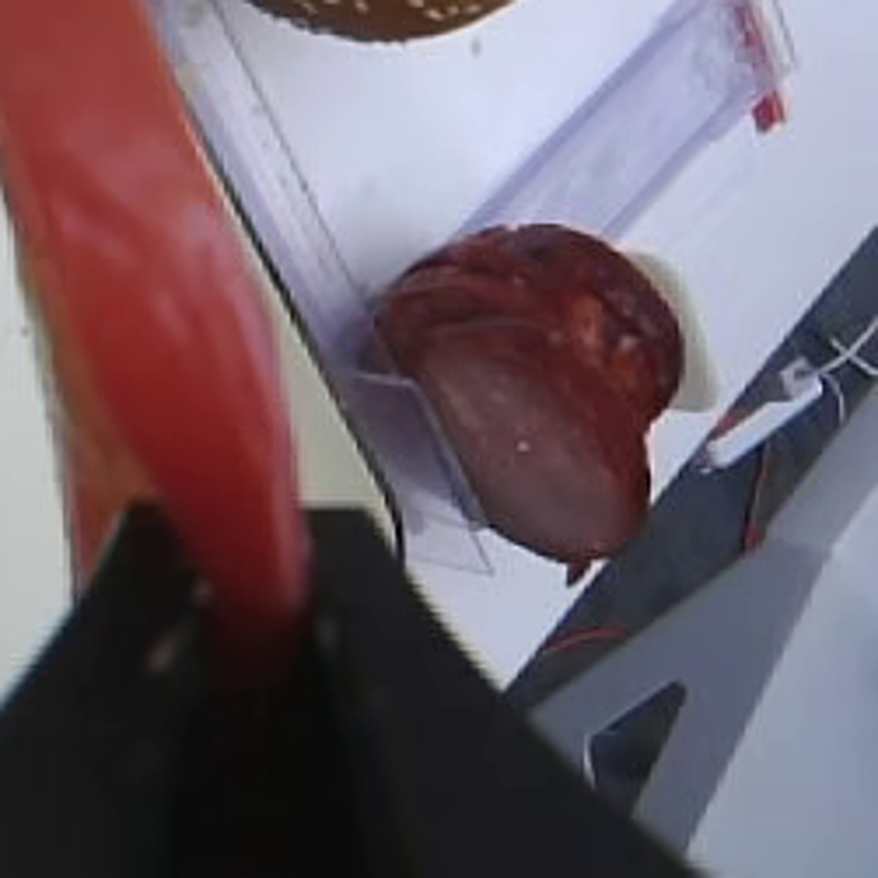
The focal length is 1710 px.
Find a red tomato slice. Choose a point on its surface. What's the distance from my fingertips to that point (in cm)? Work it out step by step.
Where the fingertips would meet: pixel (253, 628), depth ≈ 12.1 cm
Red tomato slice: pixel (85, 162), depth ≈ 10.1 cm
Forward = object depth − fingertip depth = 10.1 − 12.1 = -2.0 cm
Right of the fingertips ≈ -1.0 cm
Down from the fingertips ≈ -3.2 cm
Straight-line distance = √(forward² + right² + down²) = √((-2.0)² + (-1.0)² + (-3.2)²) = 3.9 cm
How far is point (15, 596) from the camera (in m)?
0.32
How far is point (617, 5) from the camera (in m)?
0.42
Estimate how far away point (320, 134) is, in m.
0.35
